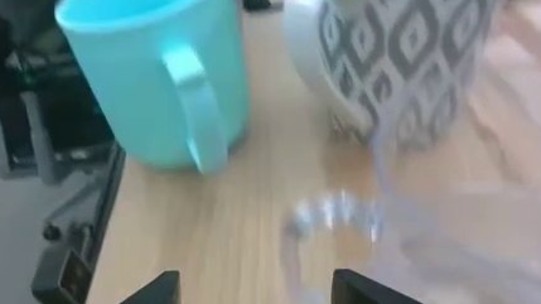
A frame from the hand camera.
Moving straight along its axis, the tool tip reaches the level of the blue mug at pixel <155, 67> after 0.090 metres.
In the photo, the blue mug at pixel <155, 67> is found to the left of the gripper.
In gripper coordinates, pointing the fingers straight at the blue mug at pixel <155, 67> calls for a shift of 0.037 metres left and 0.053 metres up.
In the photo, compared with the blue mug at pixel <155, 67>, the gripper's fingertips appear lower.
